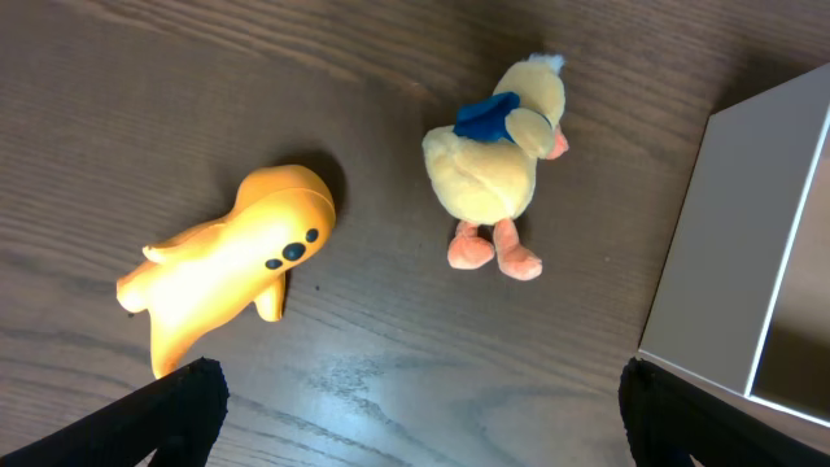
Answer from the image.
Question: If the robot visits the orange toy first and then the yellow plush duck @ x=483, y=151, which way does it travel between them, right or left?
Answer: right

Question: Moving the center of a region of interest from the orange toy over to the yellow plush duck, is the horizontal move to the left or right?
Answer: right

